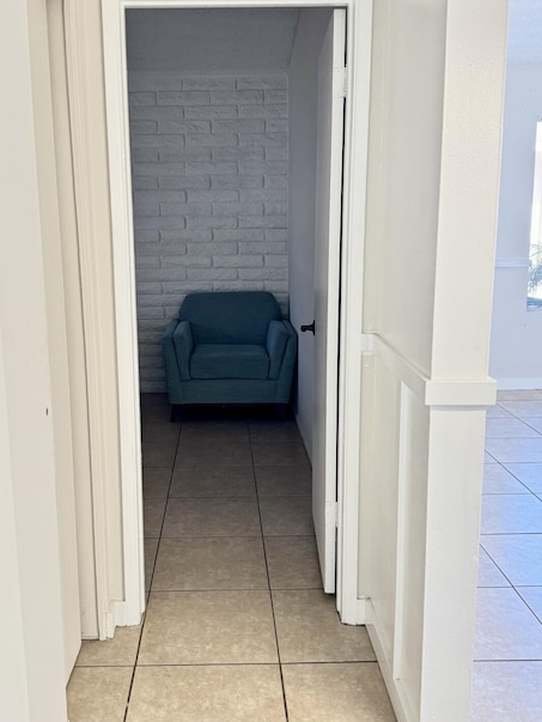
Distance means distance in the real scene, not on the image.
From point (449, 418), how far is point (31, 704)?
3.67 ft

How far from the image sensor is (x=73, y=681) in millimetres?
1968

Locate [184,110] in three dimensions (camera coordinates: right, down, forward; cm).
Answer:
(-64, -184, 490)

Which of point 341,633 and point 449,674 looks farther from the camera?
point 341,633

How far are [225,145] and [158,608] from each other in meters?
3.58

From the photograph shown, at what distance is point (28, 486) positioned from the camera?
1.44m

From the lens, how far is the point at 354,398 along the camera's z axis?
7.20ft

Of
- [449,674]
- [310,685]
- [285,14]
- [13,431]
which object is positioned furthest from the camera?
[285,14]

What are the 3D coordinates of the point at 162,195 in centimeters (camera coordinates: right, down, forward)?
(-81, -123, 497)

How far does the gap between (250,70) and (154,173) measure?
101 centimetres

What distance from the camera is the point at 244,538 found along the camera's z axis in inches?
114

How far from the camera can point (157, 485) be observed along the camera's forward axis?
3.47m

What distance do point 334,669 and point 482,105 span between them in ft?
5.25

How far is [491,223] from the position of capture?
1468 mm

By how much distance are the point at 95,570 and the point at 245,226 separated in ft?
11.1

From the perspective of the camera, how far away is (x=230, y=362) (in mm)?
4394

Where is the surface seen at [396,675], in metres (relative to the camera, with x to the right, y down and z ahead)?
(0.34, 0.86, 1.87)

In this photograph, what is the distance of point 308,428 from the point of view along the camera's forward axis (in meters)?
3.83

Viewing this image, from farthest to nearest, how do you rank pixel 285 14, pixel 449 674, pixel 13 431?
pixel 285 14 → pixel 449 674 → pixel 13 431

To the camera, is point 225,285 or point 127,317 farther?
point 225,285

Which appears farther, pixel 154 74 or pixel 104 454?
pixel 154 74

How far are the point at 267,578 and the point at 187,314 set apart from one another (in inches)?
106

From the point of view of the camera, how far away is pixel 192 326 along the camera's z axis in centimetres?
490
